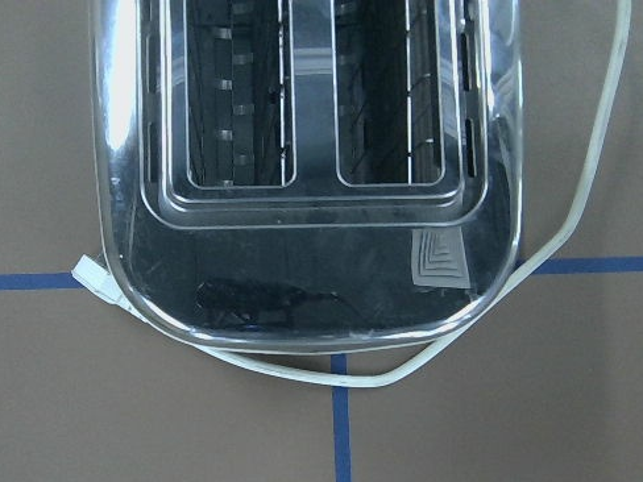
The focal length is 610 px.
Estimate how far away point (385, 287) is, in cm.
21.7
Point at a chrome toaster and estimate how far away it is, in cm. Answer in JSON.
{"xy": [312, 158], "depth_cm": 21.9}
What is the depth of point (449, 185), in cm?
22.1
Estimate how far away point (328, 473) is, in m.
0.399
